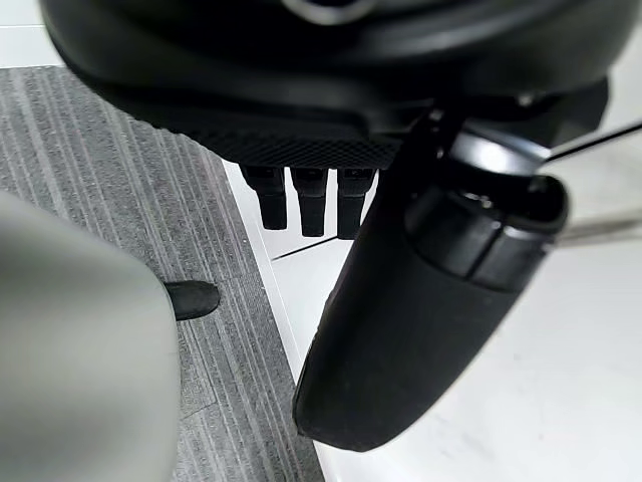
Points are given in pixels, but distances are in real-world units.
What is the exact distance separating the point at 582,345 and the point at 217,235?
0.57 meters

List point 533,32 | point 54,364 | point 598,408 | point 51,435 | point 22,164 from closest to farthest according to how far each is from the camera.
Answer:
point 533,32 → point 54,364 → point 51,435 → point 598,408 → point 22,164

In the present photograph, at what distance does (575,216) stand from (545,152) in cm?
10.4

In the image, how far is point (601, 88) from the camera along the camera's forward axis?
53mm

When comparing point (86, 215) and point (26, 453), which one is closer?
point (26, 453)

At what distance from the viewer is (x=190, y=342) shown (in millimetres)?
543

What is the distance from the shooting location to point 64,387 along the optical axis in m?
0.08

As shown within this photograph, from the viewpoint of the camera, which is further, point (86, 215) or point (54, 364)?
point (86, 215)

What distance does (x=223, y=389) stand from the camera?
56.0 cm

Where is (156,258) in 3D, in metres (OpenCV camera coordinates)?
(-0.322, 0.005, 0.536)

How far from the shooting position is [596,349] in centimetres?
13.3

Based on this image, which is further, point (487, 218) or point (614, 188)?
point (614, 188)

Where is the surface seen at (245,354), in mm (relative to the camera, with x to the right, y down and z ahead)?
(-179, 194, 586)

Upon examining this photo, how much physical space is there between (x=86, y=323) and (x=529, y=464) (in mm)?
242

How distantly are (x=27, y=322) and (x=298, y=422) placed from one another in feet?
0.27

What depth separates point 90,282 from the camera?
11.0 centimetres

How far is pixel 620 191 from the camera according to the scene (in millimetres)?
110

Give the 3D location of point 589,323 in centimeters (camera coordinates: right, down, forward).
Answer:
(11.1, 3.0, 13.2)

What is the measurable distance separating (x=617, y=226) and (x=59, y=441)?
0.22m

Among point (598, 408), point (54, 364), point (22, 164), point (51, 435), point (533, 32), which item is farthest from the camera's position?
point (22, 164)

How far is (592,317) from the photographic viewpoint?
13.1cm

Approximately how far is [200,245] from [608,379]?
23.01 inches

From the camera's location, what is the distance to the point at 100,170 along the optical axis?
512 mm
